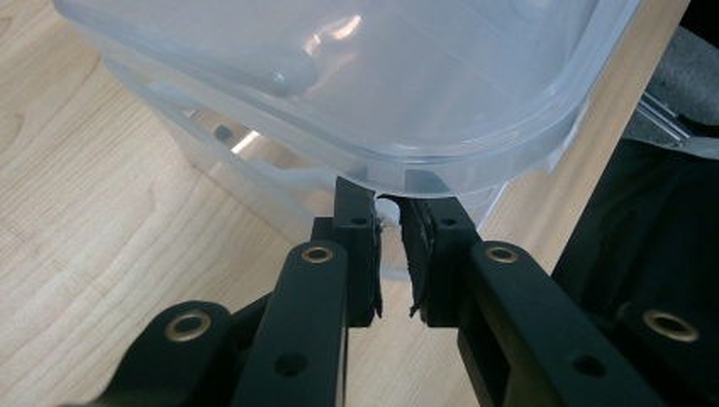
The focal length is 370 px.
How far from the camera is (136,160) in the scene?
243 millimetres

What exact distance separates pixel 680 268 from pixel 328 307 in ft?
1.068

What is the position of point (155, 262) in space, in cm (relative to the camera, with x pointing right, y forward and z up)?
(-12.7, 22.7, -3.6)

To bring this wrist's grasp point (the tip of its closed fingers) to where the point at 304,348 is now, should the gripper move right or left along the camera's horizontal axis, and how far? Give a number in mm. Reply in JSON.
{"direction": "left", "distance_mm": 18}

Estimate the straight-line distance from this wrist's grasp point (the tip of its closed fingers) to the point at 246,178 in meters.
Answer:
0.150

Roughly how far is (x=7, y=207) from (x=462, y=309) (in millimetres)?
275

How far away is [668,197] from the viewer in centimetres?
30.7

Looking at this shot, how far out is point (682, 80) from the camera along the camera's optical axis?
1250mm

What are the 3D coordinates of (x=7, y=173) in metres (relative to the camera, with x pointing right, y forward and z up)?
(-0.219, 0.227, 0.019)

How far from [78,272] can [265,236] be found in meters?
0.111

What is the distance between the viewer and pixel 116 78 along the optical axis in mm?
256

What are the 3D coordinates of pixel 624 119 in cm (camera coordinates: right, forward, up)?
(23.3, 32.0, 7.4)

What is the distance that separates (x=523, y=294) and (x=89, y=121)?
0.937ft

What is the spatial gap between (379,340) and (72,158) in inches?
9.08

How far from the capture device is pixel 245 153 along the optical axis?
0.838ft

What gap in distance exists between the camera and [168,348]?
55mm

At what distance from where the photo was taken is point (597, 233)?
1.020 ft

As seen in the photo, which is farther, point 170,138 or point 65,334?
point 170,138

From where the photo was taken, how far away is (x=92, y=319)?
0.213 m

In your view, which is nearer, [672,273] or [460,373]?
[460,373]

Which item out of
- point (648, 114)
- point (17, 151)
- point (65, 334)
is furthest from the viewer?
point (648, 114)

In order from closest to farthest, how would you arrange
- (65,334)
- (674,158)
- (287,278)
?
1. (287,278)
2. (65,334)
3. (674,158)

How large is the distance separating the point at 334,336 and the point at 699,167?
408mm

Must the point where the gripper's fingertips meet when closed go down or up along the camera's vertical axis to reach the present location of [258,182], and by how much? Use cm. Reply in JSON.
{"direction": "up", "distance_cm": 2.1}

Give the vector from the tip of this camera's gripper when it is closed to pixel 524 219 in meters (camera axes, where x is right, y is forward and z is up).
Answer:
(0.116, 0.165, -0.005)

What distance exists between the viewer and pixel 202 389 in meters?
0.050

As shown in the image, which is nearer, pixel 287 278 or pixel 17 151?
pixel 287 278
